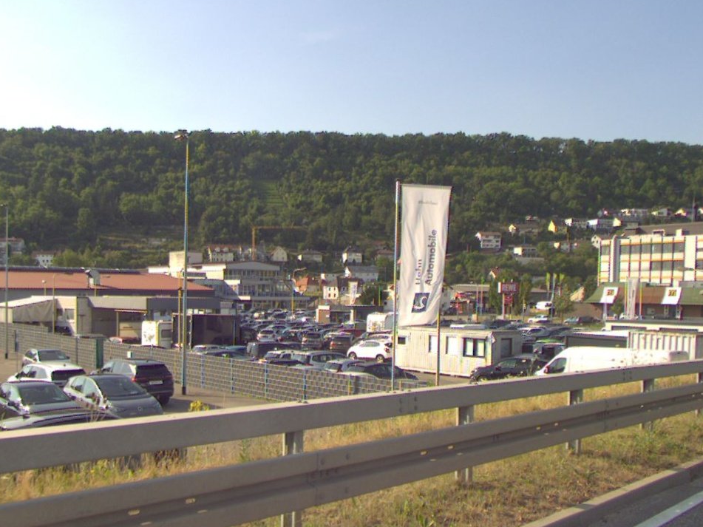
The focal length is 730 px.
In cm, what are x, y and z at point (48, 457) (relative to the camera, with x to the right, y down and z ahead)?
(-577, 355, 1315)

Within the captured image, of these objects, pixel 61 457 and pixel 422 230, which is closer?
pixel 61 457

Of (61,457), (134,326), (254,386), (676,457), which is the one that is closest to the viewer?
(676,457)

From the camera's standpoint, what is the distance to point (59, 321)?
2258 inches

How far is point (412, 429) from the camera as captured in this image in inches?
307

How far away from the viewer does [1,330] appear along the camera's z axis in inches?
2219

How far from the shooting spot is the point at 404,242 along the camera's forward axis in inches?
862

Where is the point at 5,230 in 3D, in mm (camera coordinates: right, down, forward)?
(-23293, -2267, 46979)

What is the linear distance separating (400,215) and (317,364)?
1143 cm

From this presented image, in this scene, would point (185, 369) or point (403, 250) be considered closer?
point (403, 250)

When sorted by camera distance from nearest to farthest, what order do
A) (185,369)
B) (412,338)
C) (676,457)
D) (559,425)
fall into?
(559,425) → (676,457) → (185,369) → (412,338)

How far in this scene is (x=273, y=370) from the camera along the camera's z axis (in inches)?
1216

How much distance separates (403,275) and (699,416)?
12602mm

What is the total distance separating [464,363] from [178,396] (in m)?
20.4

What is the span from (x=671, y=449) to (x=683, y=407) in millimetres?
1101

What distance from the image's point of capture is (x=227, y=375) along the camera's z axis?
1306 inches

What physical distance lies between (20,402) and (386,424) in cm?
1458

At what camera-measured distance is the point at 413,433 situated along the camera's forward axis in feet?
25.1

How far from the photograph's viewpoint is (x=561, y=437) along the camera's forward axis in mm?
6361

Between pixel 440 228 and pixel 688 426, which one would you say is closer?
pixel 688 426

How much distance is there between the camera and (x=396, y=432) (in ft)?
25.1

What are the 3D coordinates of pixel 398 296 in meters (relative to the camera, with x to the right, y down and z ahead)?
(1.31, 0.91, 21.70)

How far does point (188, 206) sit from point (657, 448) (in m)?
23.6
